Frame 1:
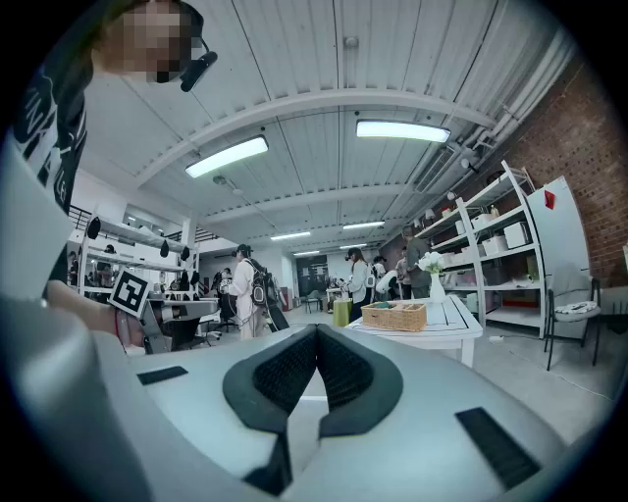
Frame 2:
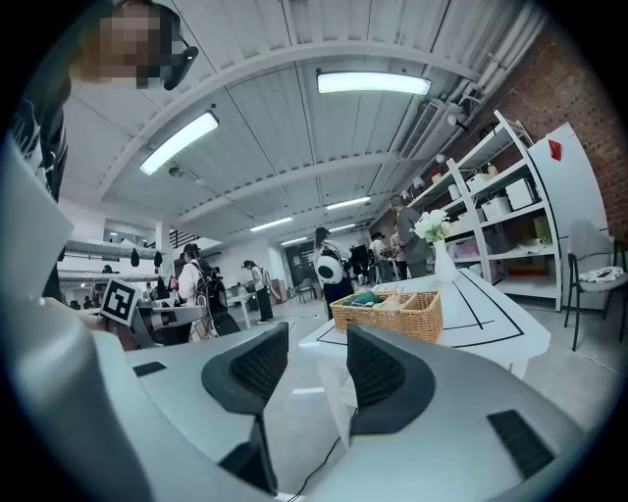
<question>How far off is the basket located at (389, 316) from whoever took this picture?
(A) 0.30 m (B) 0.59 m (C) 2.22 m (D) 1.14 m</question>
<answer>(A) 0.30 m</answer>
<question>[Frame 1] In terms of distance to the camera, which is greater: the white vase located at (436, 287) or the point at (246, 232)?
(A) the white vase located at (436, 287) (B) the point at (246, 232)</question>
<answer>(B) the point at (246, 232)</answer>
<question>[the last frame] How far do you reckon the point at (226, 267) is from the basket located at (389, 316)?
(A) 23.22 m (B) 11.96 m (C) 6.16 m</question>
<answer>(C) 6.16 m</answer>
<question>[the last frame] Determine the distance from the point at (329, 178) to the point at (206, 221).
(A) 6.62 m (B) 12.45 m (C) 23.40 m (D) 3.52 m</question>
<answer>(D) 3.52 m</answer>
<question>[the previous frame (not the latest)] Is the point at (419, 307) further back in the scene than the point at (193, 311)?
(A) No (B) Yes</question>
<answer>(B) Yes</answer>
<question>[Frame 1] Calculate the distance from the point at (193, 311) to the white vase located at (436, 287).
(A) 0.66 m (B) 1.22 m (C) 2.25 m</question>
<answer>(B) 1.22 m</answer>
